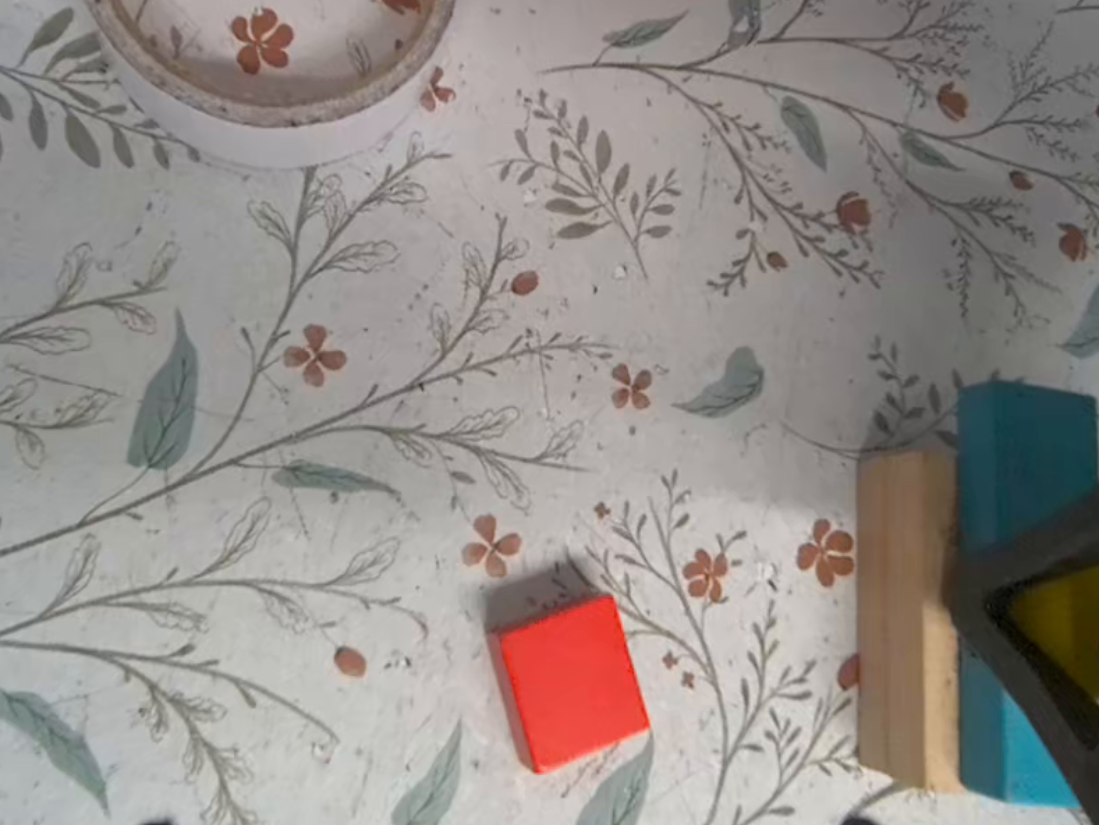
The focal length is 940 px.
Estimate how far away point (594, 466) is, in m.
0.246
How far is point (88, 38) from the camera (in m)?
0.236
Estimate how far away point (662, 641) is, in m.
0.241
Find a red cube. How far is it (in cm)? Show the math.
Pixel: (574, 677)
Endpoints: (507, 701), (632, 667)
Span in pixels = √((632 - 507)² + (701 - 667)²) = 130 px
Real span ≈ 3.1 cm
Distance = focal length × real span / span in pixels = 940 × 3.1 / 130 = 22.4 cm
